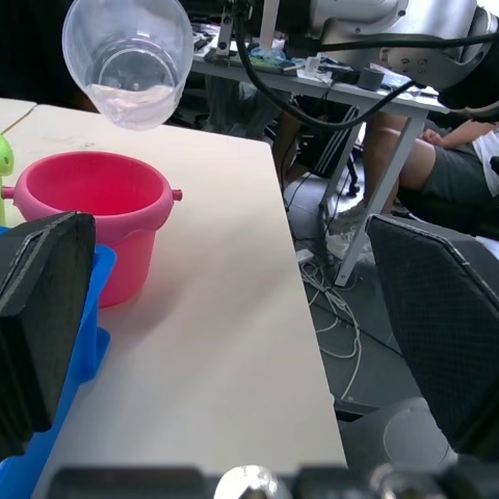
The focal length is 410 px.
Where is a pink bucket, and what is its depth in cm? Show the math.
Location: (129, 198)
Edges: (56, 155), (150, 259)
Size in the image = sqrt((150 - 56)^2 + (259 - 155)^2) = 140 px
Actual size ≈ 10.8 cm
Distance from the camera = focal length * actual size / size in the image = 410 * 10.8 / 140 = 31.6 cm
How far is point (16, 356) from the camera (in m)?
0.061
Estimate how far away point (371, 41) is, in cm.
27.7
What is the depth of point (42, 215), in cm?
25.9
